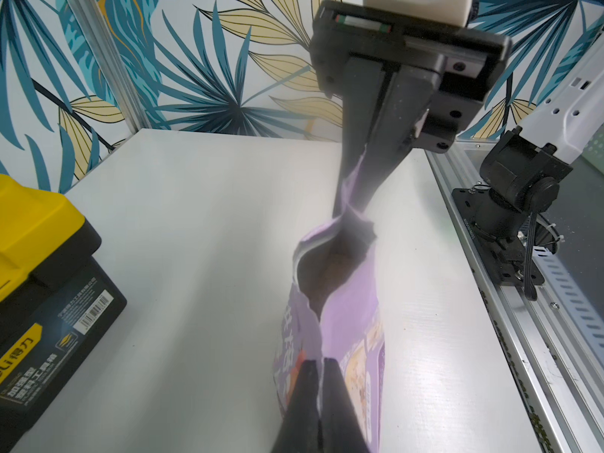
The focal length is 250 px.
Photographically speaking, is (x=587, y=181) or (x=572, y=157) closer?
(x=572, y=157)

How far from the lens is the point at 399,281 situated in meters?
0.355

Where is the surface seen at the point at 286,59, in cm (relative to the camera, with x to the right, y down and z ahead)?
(-3.2, -34.4, 55.8)

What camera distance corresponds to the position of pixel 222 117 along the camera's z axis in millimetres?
671

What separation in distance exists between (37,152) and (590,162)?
115.2 centimetres

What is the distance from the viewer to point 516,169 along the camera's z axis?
31.0 cm

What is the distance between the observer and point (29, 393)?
0.245 meters

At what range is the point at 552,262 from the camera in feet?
1.208

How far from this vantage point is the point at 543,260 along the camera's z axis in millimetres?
371

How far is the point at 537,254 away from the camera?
1.244 feet

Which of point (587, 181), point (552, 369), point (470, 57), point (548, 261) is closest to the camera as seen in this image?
point (470, 57)

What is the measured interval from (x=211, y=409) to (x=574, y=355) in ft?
1.363

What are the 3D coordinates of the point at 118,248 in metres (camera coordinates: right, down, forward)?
(-0.279, 0.031, 0.407)

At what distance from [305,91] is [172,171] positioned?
34.2cm

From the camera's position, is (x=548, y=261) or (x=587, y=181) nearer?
(x=548, y=261)

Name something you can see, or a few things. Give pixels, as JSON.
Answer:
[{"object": "pouch", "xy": [348, 313]}]

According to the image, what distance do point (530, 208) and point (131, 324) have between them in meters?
0.528

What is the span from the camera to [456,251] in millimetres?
389
